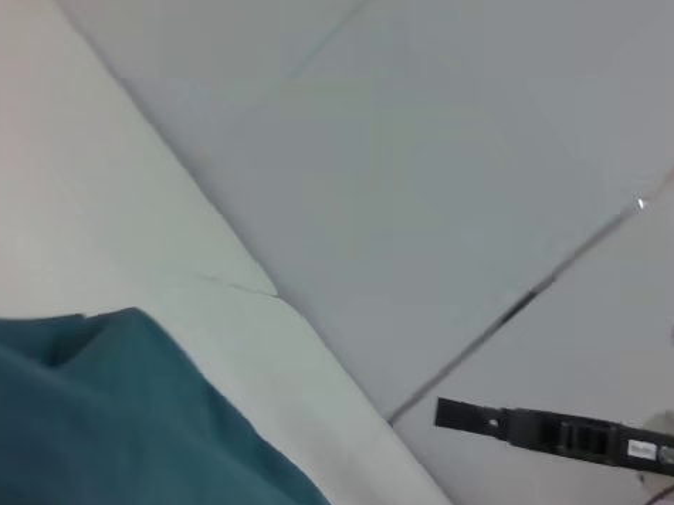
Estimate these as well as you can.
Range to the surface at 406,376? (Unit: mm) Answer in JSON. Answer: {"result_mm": 886}
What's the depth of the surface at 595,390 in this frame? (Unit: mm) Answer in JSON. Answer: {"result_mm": 812}
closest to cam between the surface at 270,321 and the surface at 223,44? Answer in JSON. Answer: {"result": "surface at 270,321"}
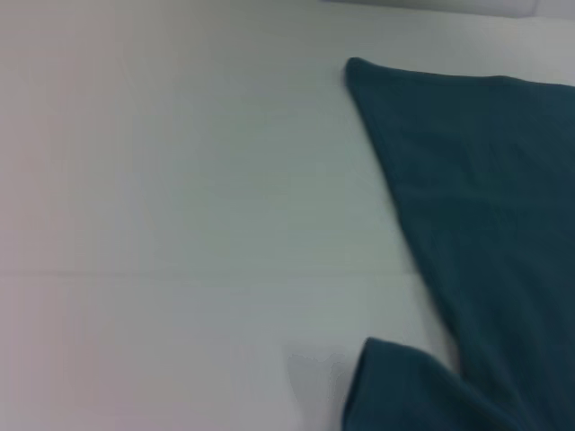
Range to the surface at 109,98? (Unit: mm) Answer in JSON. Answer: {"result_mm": 454}
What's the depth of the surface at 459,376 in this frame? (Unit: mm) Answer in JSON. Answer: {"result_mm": 269}
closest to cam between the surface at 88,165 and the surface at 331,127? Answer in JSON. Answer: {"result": "surface at 88,165"}
